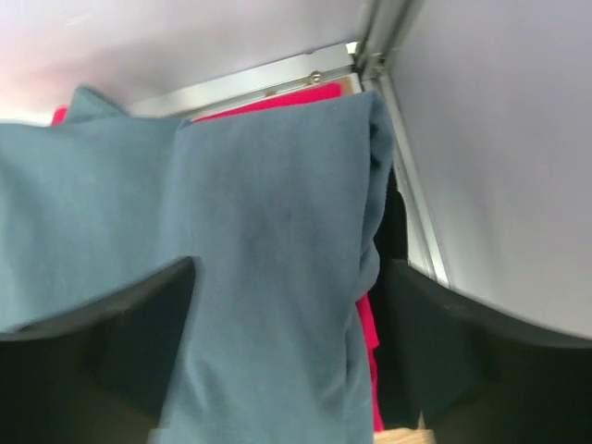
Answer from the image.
Is the gripper going to be short of the blue-grey cloth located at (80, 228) even after moving 10 centimetres in the direction it points? -> no
Lateral offset, tool tip to the blue-grey cloth? Measure in centimeters. A rough figure will do. Write numbers in words. -> twelve centimetres to the left
